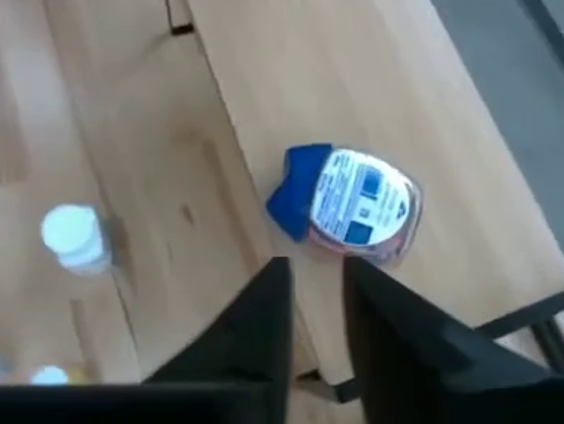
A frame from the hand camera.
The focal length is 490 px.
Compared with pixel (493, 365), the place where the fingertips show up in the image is higher.
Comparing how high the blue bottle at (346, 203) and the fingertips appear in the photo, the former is higher.
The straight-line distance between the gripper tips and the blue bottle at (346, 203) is 20.5 cm.
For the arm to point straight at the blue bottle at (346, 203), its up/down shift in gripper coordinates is 5.5 cm down.
